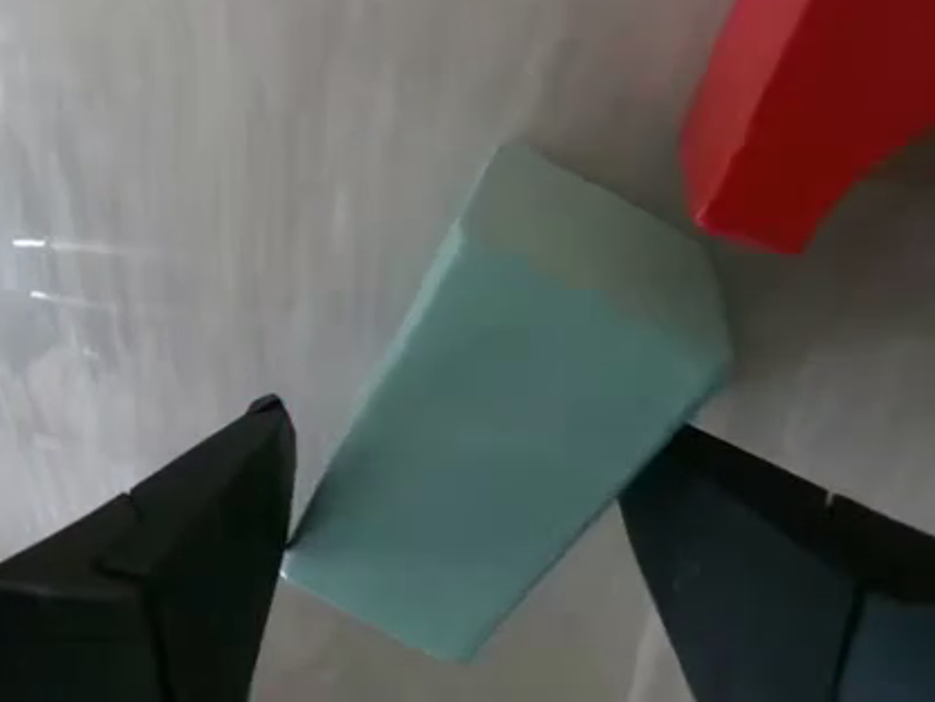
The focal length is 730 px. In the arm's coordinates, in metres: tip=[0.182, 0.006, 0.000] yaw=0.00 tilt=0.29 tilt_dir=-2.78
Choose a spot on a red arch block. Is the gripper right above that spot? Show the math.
Red arch block: at (846, 52)
Where the gripper would land: (459, 431)
Error right in the picture ≈ 0.033 m
Error up in the picture ≈ 0.058 m
Picture right, in the arm's axes = (cos(yaw), sin(yaw)) = (cos(0.00), sin(0.00)) = (1.000, 0.000)
Picture up, in the arm's axes = (-sin(yaw), cos(yaw)) = (0.000, 1.000)
Move = error right × picture right + error up × picture up = 0.033 × (1.000, 0.000) + 0.058 × (0.000, 1.000) = (0.033, 0.058) m
Target = tip + move = (0.182, 0.006) + (0.033, 0.058) = (0.215, 0.064) m
Distance to move = √(0.033² + 0.058²) = 0.067 m
Lined up (within 0.02 m)? 0.067 ≥ 0.02, so no
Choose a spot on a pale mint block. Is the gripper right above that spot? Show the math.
Pale mint block: at (512, 425)
Where the gripper would land: (459, 431)
Error right in the picture ≈ 0.010 m
Error up in the picture ≈ 0.019 m
Picture right, in the arm's axes = (cos(yaw), sin(yaw)) = (cos(0.00), sin(0.00)) = (1.000, 0.000)
Picture up, in the arm's axes = (-sin(yaw), cos(yaw)) = (0.000, 1.000)
Move = error right × picture right + error up × picture up = 0.010 × (1.000, 0.000) + 0.019 × (0.000, 1.000) = (0.010, 0.019) m
Target = tip + move = (0.182, 0.006) + (0.010, 0.019) = (0.192, 0.025) m
Distance to move = √(0.010² + 0.019²) = 0.021 m
Lined up (within 0.02 m)? 0.021 ≥ 0.02, so no
